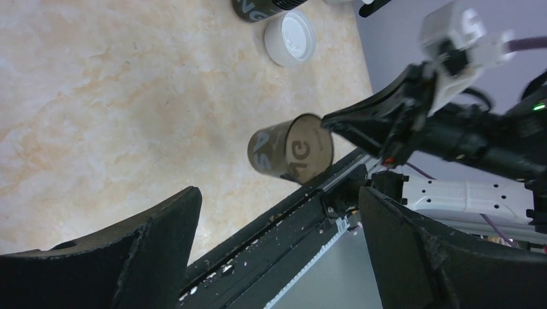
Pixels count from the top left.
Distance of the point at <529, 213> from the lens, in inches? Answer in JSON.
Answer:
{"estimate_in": 17.2}
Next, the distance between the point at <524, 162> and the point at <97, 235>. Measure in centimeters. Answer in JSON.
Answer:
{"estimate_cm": 31.4}
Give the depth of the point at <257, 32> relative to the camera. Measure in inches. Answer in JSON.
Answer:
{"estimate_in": 20.1}
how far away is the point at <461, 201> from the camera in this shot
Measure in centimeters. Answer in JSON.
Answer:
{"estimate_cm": 49.3}
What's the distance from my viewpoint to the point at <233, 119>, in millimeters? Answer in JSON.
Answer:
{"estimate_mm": 469}
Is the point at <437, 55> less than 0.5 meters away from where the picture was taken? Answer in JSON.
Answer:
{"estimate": true}
